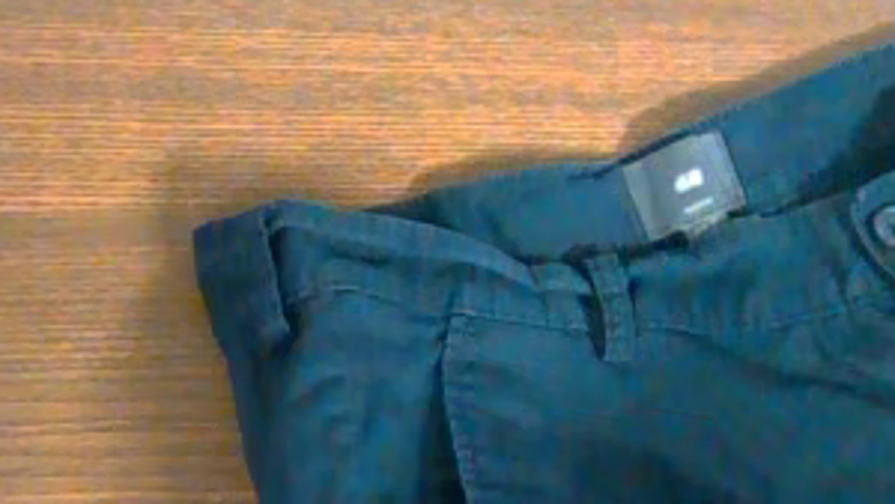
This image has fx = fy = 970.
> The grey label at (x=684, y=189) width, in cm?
4.0 cm
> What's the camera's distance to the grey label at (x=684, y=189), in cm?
34.5 cm
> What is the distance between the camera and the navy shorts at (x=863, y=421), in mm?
339 mm
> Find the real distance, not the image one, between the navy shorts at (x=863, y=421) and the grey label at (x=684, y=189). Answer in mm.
103 mm
